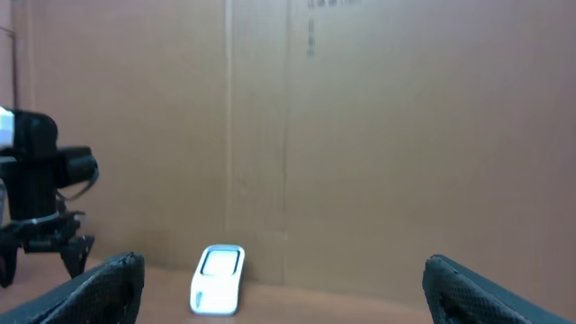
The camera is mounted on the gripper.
Is the scanner seen at x=218, y=279 less than 0.26 m out from the lens? Answer yes or no.
Answer: No.
I need to know which of the brown cardboard wall seen at x=378, y=135 and the point at x=217, y=238 is farther from the camera.
Answer: The point at x=217, y=238.
Depth estimate for the point at x=186, y=107, please.
Answer: 0.696 m.
Please determine how far apart the brown cardboard wall seen at x=378, y=135 and the point at x=186, y=107 are.
Answer: 0.443 m.
Which of the point at x=145, y=66 and the point at x=305, y=90 is at the front, depth-wise?
Answer: The point at x=305, y=90.
The point at x=278, y=278 — depth?
Answer: 0.663 m.
